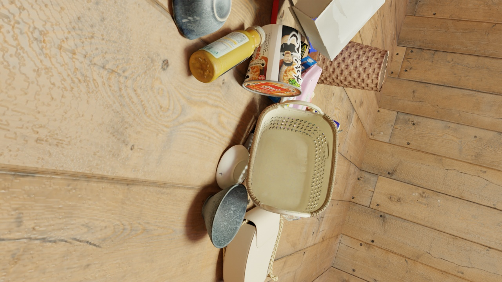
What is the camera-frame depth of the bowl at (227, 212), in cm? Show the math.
Edge pixels: (224, 189), (223, 247)
True size across the line of sight ≈ 12.1 cm
Size in the image = √((224 - 223)² + (247 - 189)²) = 58 px
Focal length ≈ 360 px
Depth = focal length · true size / size in the image = 360 · 12.1 / 58 = 75.1 cm
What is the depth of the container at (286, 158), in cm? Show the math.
Edge pixels: (291, 100), (291, 216)
True size across the line of sight ≈ 25.6 cm
Size in the image = 216 - 100 = 116 px
Depth = focal length · true size / size in the image = 360 · 25.6 / 116 = 79.4 cm
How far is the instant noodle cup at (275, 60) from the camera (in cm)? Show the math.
Edge pixels: (273, 24), (273, 97)
True size across the line of sight ≈ 15.0 cm
Size in the image = 97 - 24 = 73 px
Depth = focal length · true size / size in the image = 360 · 15.0 / 73 = 74.0 cm
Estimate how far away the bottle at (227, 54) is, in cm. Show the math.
Edge pixels: (191, 73), (264, 32)
True size across the line of sight ≈ 14.6 cm
Size in the image = √((264 - 191)² + (73 - 32)²) = 84 px
Depth = focal length · true size / size in the image = 360 · 14.6 / 84 = 62.6 cm
